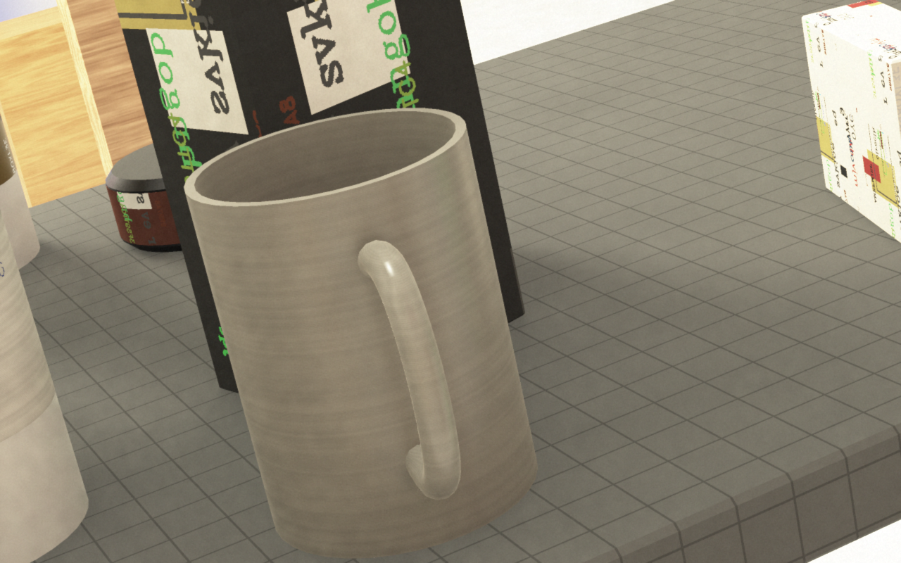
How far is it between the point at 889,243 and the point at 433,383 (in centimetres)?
25.9

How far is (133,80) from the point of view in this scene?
2.579m

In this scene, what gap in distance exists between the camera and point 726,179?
773 millimetres

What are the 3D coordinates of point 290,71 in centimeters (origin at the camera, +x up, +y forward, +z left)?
(6.7, 59.2, 5.1)

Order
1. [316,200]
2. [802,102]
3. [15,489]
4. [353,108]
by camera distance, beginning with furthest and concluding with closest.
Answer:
[802,102] > [353,108] > [15,489] > [316,200]

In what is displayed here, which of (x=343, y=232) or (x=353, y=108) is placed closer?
(x=343, y=232)

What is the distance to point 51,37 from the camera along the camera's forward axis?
3.701 meters

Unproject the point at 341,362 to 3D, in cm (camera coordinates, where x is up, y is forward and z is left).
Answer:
(-2.2, 50.4, 3.0)

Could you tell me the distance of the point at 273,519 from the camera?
0.551 meters

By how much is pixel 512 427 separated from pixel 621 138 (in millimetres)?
346

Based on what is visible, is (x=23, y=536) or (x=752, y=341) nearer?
(x=23, y=536)

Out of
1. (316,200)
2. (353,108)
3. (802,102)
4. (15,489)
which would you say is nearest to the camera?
(316,200)

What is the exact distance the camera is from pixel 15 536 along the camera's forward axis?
1.849 feet

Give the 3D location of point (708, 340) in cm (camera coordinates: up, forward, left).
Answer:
(-2.0, 62.0, -8.6)

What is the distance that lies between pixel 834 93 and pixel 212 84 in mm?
242

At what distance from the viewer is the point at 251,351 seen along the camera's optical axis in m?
0.516

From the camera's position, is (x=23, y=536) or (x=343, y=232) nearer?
(x=343, y=232)

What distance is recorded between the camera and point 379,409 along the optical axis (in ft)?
1.668

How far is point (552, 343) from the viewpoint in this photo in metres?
0.646

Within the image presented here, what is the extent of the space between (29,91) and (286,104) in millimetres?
3228

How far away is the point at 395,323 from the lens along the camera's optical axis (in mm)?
470

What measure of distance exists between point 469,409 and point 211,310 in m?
0.162

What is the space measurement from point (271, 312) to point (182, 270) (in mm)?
313
